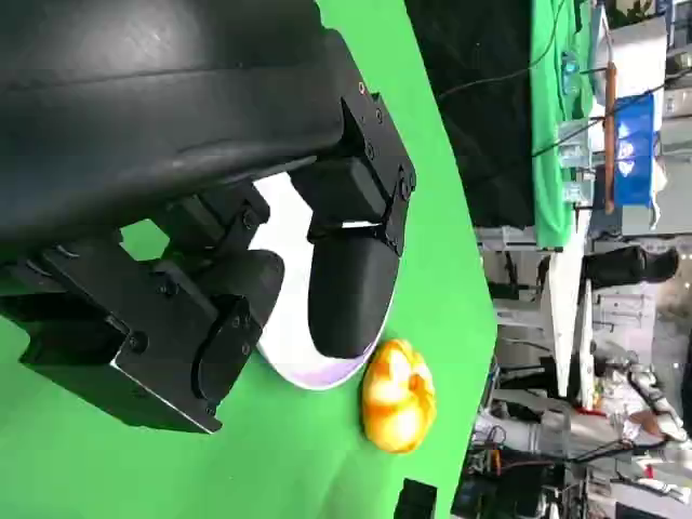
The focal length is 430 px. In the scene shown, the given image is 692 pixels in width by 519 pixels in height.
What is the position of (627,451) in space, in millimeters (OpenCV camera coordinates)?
(1536, 1065, 2344)

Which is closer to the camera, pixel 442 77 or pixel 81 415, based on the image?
pixel 81 415

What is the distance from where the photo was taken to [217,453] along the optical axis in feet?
0.840

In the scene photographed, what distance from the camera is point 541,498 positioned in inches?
105.84

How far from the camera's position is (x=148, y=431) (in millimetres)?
219

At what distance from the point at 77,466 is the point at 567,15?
1.060 meters

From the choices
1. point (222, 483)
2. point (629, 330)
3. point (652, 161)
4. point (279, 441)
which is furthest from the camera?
point (629, 330)

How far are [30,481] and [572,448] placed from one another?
294.3 centimetres

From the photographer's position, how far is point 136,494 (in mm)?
212

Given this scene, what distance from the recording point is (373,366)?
400 mm

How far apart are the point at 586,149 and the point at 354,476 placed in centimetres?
82.8

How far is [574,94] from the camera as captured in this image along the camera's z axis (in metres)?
1.052

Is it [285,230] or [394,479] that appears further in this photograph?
[394,479]

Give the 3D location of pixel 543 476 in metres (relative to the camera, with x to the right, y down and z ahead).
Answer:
(1.274, 1.438, 2.805)

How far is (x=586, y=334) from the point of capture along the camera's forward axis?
268.7 centimetres

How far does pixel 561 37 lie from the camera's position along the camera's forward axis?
2.800ft

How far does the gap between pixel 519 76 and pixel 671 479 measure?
2.593 meters

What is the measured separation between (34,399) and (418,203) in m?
0.414

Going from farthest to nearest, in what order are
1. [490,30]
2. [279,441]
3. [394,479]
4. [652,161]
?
[652,161] → [490,30] → [394,479] → [279,441]

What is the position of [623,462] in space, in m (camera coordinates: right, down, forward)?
(1.547, 1.151, 2.397)

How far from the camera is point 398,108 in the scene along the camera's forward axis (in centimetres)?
46.7

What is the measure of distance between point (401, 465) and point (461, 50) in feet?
2.414

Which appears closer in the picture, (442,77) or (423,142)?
(423,142)
